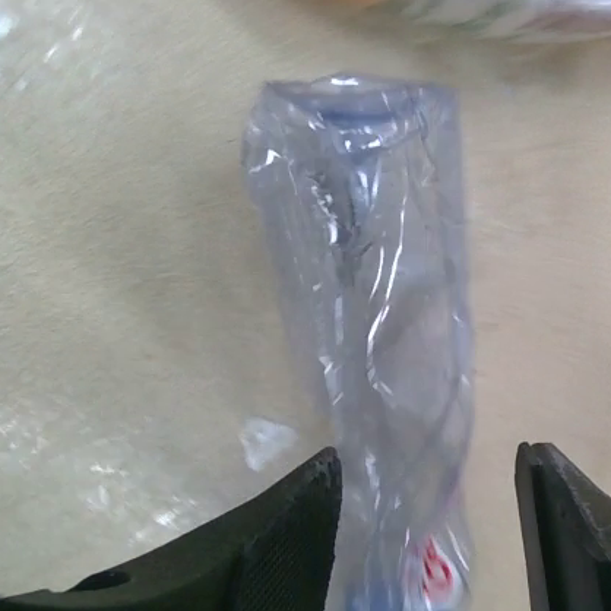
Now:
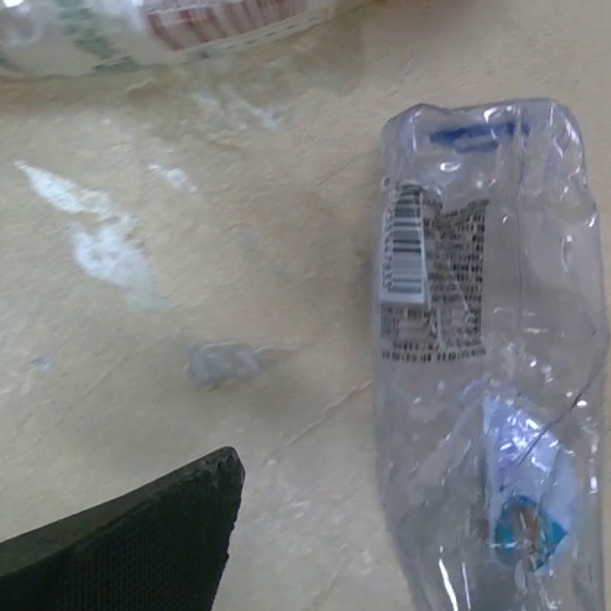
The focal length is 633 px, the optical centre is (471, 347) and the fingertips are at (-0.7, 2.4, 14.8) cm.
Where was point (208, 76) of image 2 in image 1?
[476, 50]
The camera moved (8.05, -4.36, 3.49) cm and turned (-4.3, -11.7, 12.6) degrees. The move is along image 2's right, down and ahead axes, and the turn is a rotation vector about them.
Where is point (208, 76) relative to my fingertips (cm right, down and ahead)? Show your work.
Match in image 1: (476, 50)
Lens distortion: small
Without the rotation = (476, 50) rotated by (4.3, 11.7, -12.6) degrees = (534, -22)
Disparity in x = 534 - 208 = 326 px
Pixels from centre = 534 - 471 = 63 px
Depth = (focal length × move right - pixels from centre × move ahead) / disparity = (633 × 8.05 - 63 × 3.49) / 326 = (5095.65 - 219.87) / 326 = 4875.78 / 326 = 15.0 cm
Right of the camera = (x - centre x) × depth / focal length = (208 - 471) × 15.0 / 633 = -6.2 cm
Down from the camera = (y - centre y) × depth / focal length = (76 - 347) × 15.0 / 633 = -6.4 cm
From the fingertips = (right, down, depth) - fingertips = (-6.2, -6.4, 15.0) - (-0.7, 2.4, 14.8) = (-5.5, -8.8, 0.2) cm
Between the fingers? no
